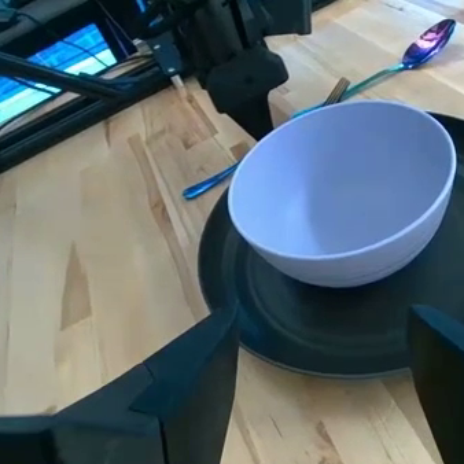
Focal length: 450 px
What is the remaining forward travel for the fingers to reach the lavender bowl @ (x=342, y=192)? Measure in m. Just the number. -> 0.263
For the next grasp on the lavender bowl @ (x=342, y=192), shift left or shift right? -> right
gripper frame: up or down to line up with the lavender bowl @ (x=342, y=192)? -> down
